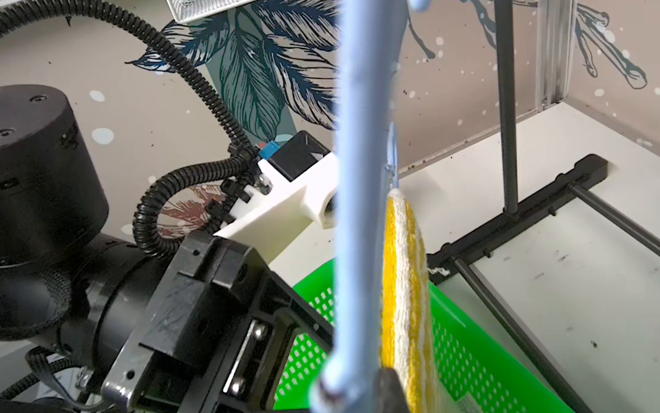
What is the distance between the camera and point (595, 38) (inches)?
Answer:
23 in.
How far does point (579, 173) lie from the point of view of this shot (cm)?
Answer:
52 cm.
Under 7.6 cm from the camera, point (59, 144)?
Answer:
No.
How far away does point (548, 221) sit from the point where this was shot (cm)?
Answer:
51 cm.
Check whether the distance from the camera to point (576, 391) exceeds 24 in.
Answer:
No.
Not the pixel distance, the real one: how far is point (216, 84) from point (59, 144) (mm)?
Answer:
401 mm.
